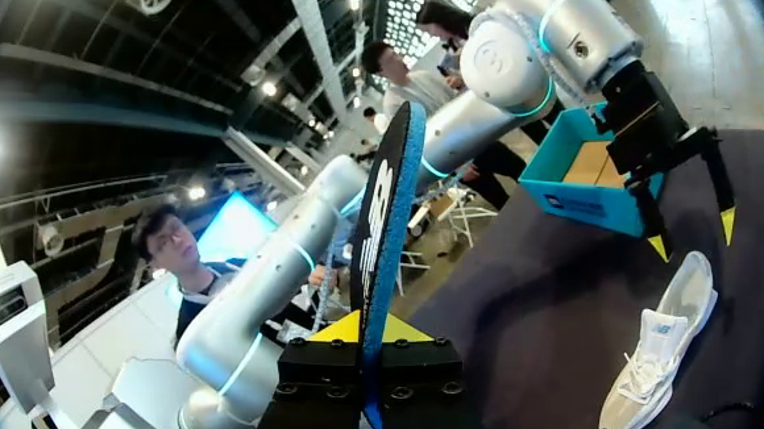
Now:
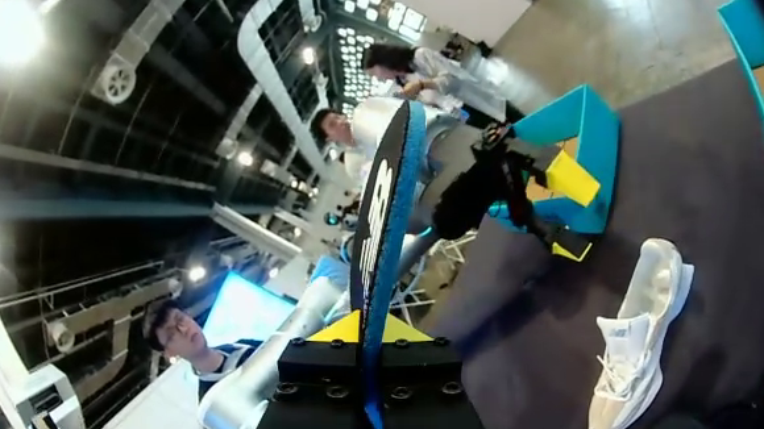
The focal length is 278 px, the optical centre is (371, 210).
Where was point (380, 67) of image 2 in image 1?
[435, 25]
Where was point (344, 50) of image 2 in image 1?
[391, 5]
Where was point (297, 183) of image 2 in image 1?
[314, 122]
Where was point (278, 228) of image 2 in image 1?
[286, 162]
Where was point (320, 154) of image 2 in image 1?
[344, 99]
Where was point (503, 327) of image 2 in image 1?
[515, 309]
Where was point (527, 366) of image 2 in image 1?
[537, 351]
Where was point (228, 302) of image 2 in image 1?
[225, 223]
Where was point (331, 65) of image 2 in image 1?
[375, 15]
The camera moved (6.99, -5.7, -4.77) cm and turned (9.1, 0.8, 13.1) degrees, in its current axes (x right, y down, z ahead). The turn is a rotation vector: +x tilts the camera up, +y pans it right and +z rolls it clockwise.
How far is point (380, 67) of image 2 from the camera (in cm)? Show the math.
In image 1: (435, 25)
Lens distortion: too large to triangulate
Depth ~ 139.6 cm
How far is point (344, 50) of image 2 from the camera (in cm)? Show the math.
In image 1: (391, 5)
Lens distortion: too large to triangulate
Depth ~ 701.4 cm
